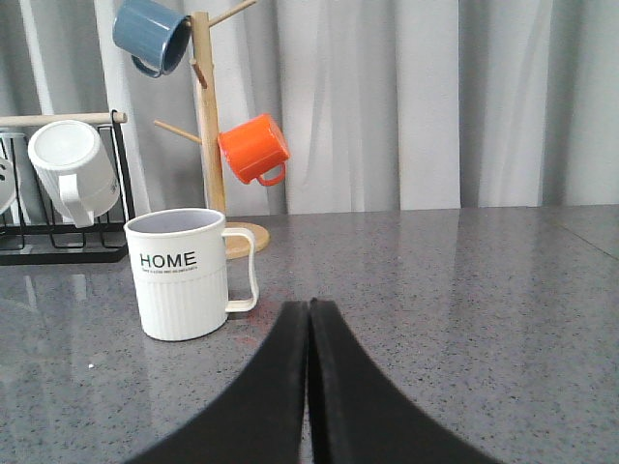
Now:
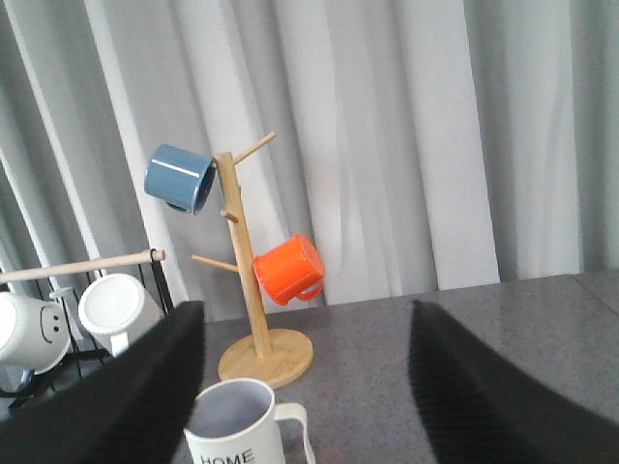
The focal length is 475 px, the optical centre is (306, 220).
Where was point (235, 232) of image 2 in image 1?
[202, 99]
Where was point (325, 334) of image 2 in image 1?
[282, 231]
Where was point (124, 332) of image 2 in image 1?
[74, 173]
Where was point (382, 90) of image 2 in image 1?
out of view
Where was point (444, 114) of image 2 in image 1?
[426, 23]
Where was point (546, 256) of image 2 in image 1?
[507, 186]
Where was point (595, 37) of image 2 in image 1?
out of view
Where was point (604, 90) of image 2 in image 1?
[580, 22]
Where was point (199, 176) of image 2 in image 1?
[169, 29]
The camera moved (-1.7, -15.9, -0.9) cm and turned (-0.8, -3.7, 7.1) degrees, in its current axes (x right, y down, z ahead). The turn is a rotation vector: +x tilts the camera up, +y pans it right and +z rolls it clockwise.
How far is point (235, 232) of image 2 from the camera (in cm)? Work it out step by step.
Match in image 1: (202, 99)
Lens distortion: small
With the camera's turn undone = (202, 99) rotated by (0.8, 3.7, -7.1) degrees = (219, 105)
Shift in y = 105 − 232 = -127 px
Pixels from centre = 105 − 220 = -115 px
Depth = (focal length × move down − pixels from centre × move ahead) / shift = (475 × (-15.9) − (-115) × (-0.9)) / (-127) = (-7552.5 − 103.5) / (-127) = -7656 / (-127) = 60.3 cm
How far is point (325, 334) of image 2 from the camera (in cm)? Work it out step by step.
Match in image 1: (282, 231)
Lens distortion: small
With the camera's turn undone = (282, 231) rotated by (0.8, 3.7, -7.1) degrees = (314, 225)
Shift in y = 225 − 334 = -109 px
Pixels from centre = 225 − 220 = 5 px
Depth = (focal length × move down − pixels from centre × move ahead) / shift = (475 × (-15.9) − 5 × (-0.9)) / (-109) = (-7552.5 − (-4.5)) / (-109) = -7548 / (-109) = 69.2 cm
